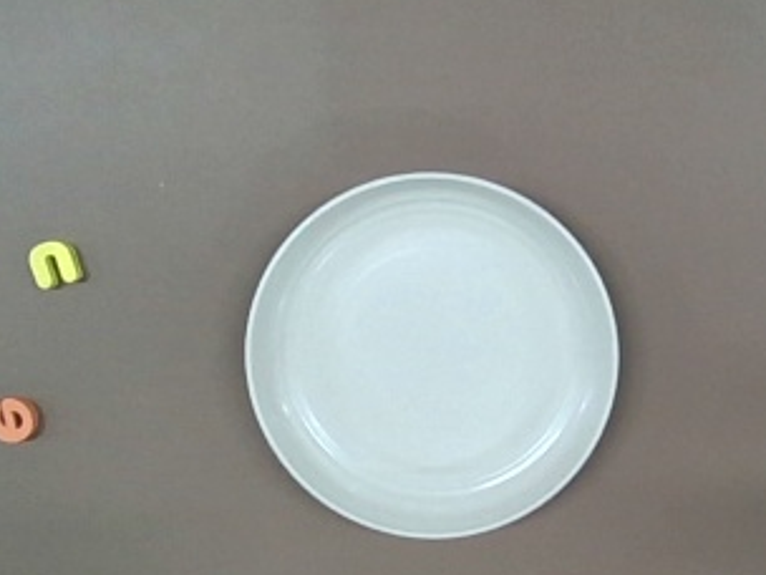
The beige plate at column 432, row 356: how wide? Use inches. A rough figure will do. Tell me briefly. The beige plate at column 432, row 356 is roughly 8 inches across.
